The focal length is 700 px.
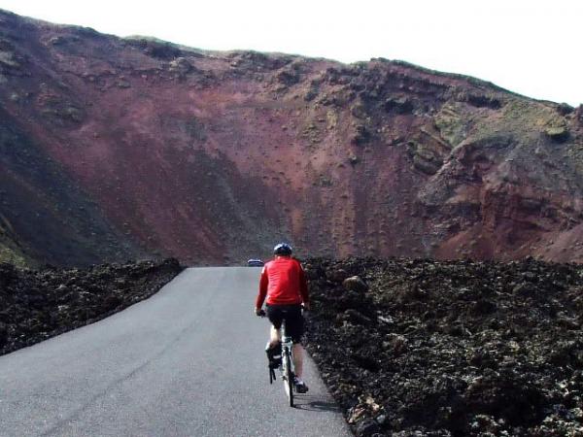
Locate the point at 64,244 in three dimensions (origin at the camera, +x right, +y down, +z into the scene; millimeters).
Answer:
(-11612, 1318, 35750)

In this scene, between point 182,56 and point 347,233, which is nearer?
point 347,233

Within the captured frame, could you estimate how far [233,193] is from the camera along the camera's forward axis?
48.4 meters

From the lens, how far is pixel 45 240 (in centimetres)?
3481

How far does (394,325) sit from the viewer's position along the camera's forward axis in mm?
14219

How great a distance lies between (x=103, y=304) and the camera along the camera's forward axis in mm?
17094

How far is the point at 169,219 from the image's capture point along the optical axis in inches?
1732

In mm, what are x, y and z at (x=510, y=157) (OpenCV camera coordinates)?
(14909, -4132, 47531)

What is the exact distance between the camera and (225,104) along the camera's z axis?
58594 millimetres

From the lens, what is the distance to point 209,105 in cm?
5800

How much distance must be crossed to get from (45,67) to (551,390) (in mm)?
53896

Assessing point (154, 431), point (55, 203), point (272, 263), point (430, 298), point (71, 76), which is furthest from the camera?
point (71, 76)

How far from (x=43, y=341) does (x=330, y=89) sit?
4896cm

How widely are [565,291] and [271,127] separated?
1581 inches

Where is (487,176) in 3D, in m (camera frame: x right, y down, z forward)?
(13.41, -2.90, 47.84)

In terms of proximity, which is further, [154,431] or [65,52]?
[65,52]

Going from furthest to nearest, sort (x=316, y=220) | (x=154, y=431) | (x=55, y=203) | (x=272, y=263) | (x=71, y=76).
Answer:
1. (x=71, y=76)
2. (x=316, y=220)
3. (x=55, y=203)
4. (x=272, y=263)
5. (x=154, y=431)

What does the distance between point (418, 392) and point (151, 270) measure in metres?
18.8

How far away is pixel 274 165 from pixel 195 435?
46689mm

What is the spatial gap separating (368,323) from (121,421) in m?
8.08

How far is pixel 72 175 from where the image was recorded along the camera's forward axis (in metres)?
44.6

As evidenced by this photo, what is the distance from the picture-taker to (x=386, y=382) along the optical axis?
851cm

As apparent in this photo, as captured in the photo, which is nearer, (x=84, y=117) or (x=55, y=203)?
(x=55, y=203)
